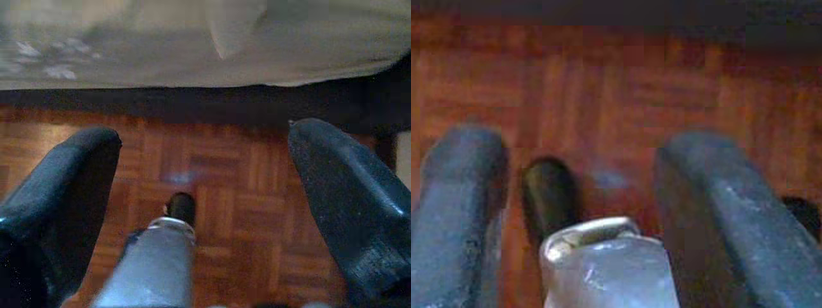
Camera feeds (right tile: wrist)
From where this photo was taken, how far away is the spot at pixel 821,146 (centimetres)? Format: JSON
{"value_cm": 71.7}
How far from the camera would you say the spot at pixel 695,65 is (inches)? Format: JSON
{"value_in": 27.1}
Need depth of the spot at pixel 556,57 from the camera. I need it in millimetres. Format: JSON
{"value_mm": 665}
